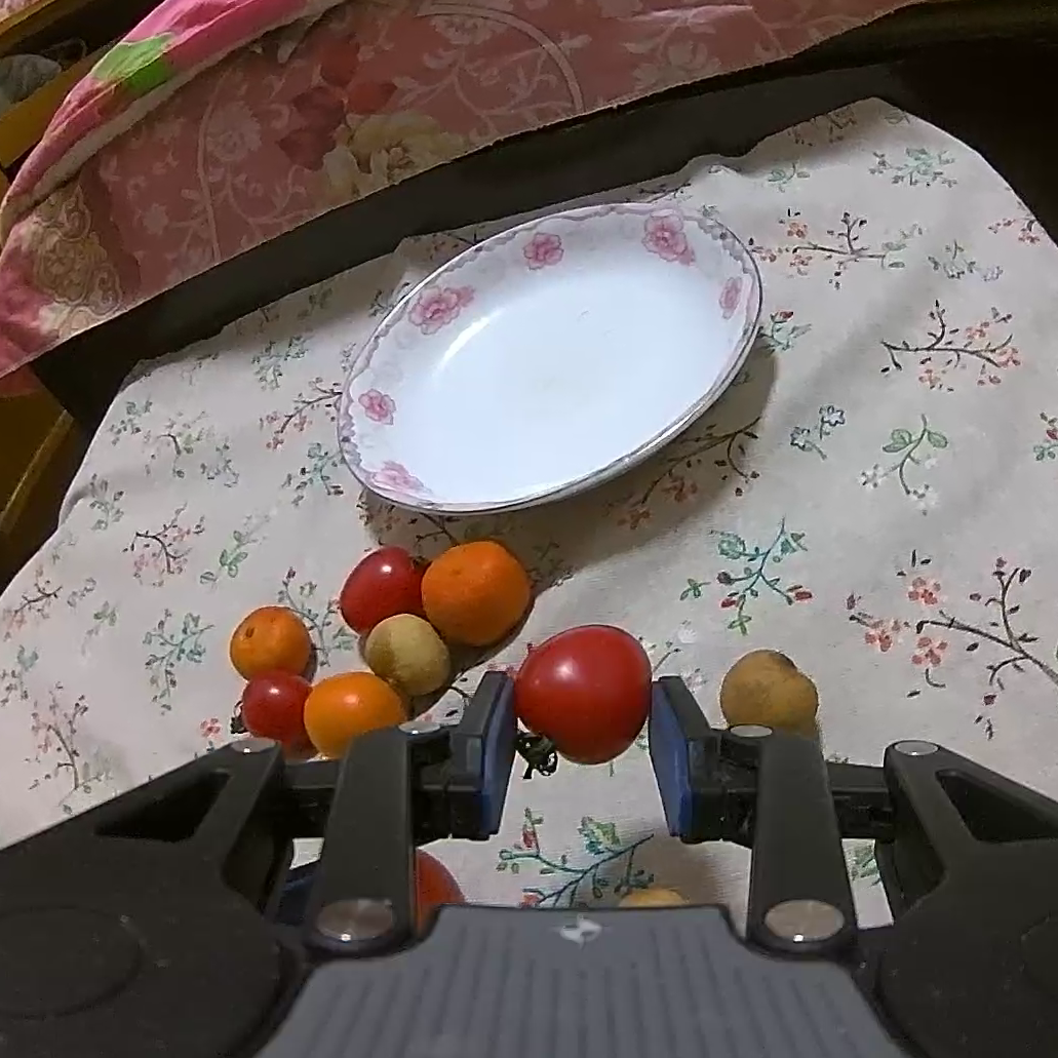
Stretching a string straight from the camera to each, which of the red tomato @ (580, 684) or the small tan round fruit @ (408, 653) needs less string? The red tomato.
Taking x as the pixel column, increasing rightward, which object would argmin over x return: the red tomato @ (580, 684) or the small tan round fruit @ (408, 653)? The small tan round fruit.
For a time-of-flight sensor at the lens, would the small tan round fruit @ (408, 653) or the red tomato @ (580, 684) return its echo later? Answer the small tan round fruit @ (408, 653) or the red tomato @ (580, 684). The small tan round fruit.
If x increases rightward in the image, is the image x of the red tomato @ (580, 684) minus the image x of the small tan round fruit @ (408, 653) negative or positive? Positive.
